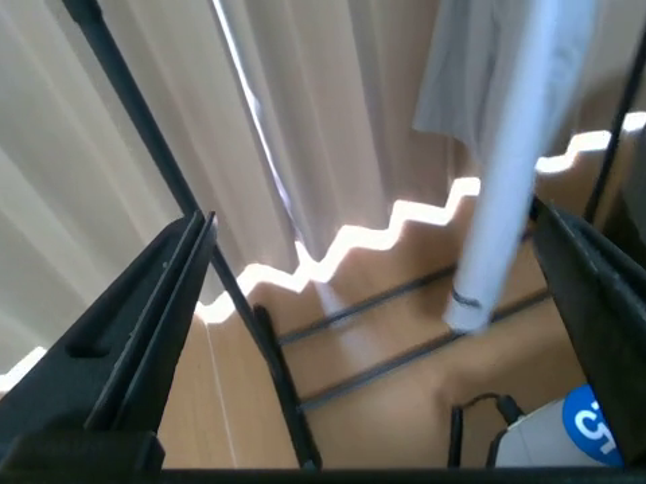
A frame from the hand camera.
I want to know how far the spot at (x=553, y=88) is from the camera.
39.1 cm.
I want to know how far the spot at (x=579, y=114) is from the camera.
110.2 cm.
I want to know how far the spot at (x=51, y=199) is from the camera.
79.6 cm.
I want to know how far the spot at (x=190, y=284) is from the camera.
13.3 cm.
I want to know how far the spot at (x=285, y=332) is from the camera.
102.3 cm.
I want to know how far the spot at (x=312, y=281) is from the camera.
110.5 cm.
